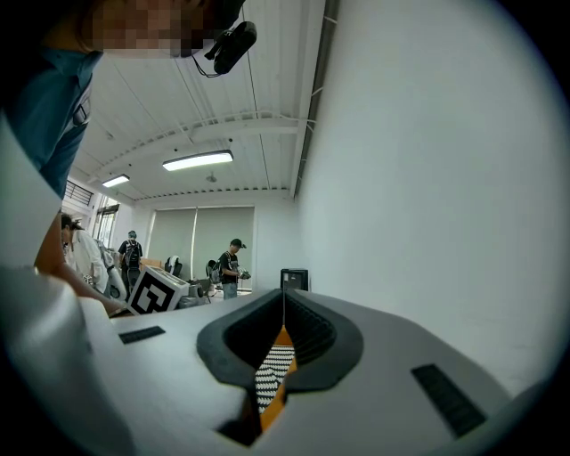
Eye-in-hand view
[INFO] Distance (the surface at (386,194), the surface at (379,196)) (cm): 4
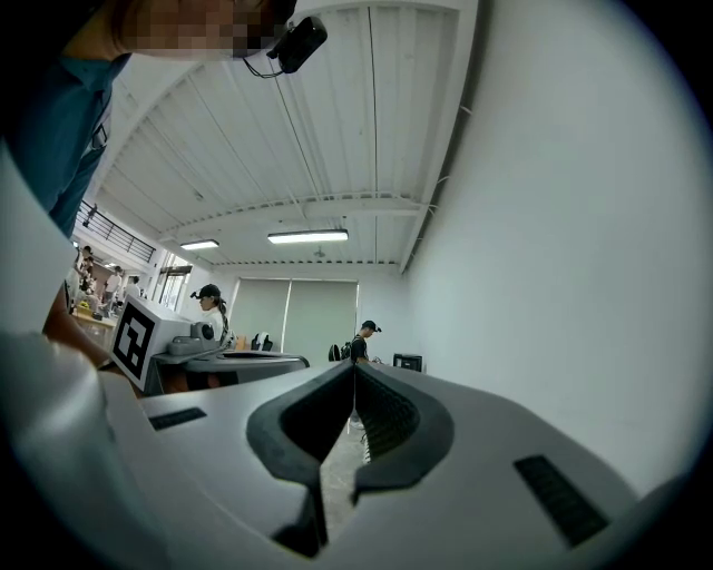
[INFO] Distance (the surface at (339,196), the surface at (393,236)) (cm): 111
